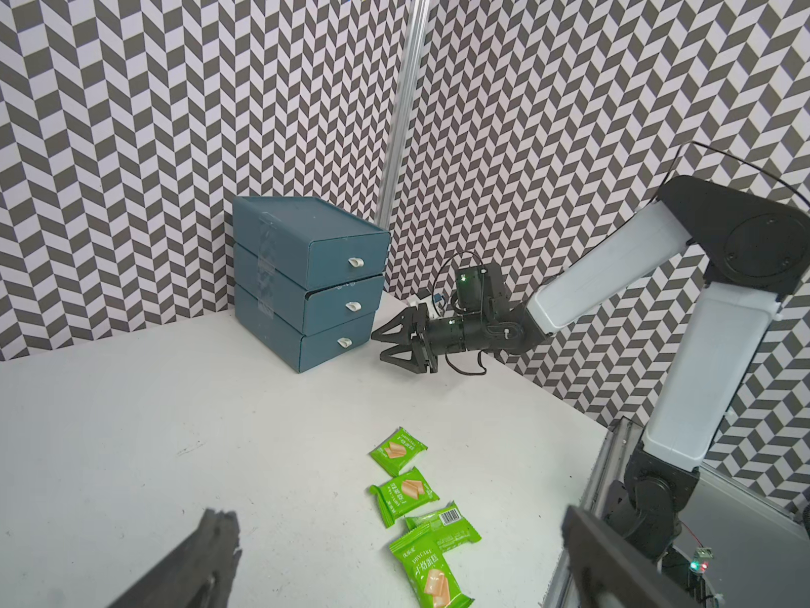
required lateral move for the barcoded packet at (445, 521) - Right
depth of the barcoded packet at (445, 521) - 16.6 in
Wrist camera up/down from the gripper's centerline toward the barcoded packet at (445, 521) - Down
